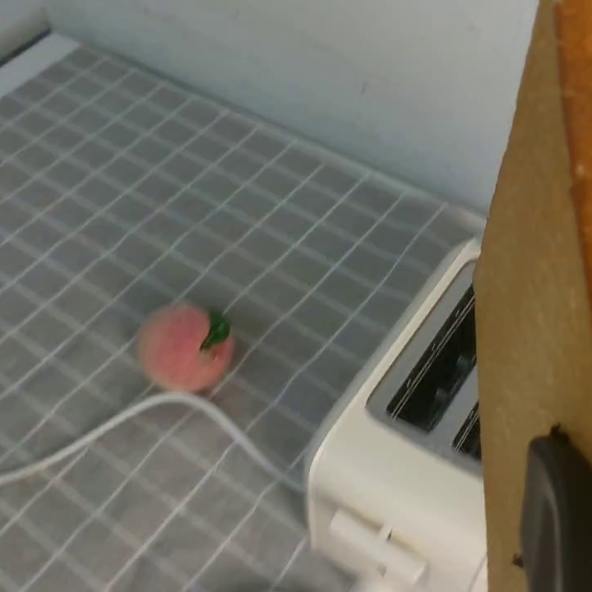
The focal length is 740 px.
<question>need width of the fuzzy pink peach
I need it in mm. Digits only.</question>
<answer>76</answer>
